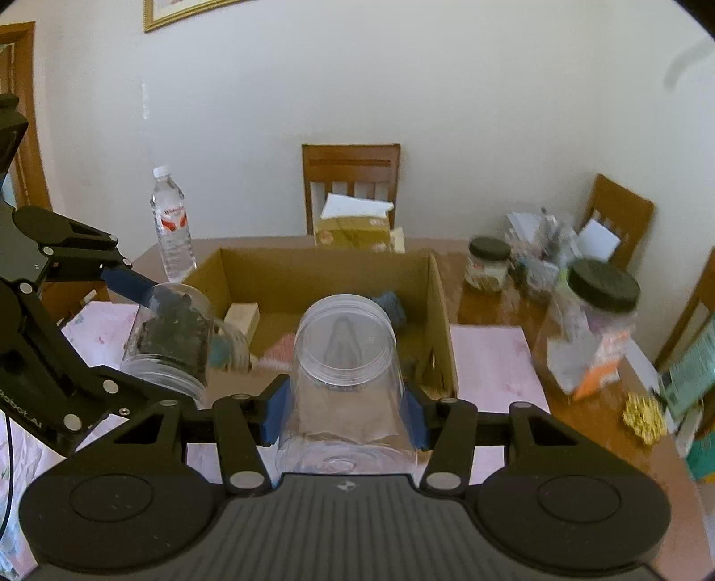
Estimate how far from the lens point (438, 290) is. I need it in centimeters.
Point (438, 290) is at a depth of 33 centimeters.
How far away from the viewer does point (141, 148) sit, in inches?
From the viewpoint of this photo, point (141, 148) is 49 inches away.
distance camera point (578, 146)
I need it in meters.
From where the picture was taken, point (578, 146) is about 1.04 meters away.
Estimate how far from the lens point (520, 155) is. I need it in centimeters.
Relative to the camera, point (520, 155) sits at a depth of 113 centimeters.
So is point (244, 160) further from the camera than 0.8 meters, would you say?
yep
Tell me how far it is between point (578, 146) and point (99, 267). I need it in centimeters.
As the crow flies, point (578, 146) to point (99, 267) is 159 centimeters.
